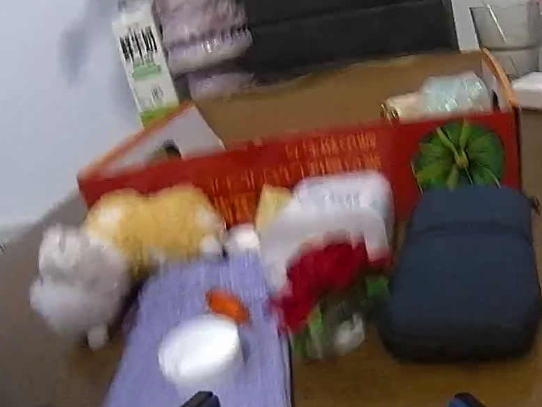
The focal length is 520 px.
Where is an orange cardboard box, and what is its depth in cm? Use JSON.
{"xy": [335, 168], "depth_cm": 32.6}
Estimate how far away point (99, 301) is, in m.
0.289
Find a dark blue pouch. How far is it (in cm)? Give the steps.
Position in the image: (463, 272)
Opposite edges: (392, 276), (538, 270)
Apparent span = sqrt((538 - 392)^2 + (276 - 270)^2) = 146 px
Real span ≈ 6.8 cm
Distance from the camera = focal length * real span / apparent span = 520 * 6.8 / 146 = 24.2 cm
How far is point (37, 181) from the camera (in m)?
1.043
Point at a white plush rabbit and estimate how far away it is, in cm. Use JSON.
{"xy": [78, 282], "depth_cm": 27.8}
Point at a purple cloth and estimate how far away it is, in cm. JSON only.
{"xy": [251, 392], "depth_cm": 22.4}
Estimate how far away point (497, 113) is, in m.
0.286
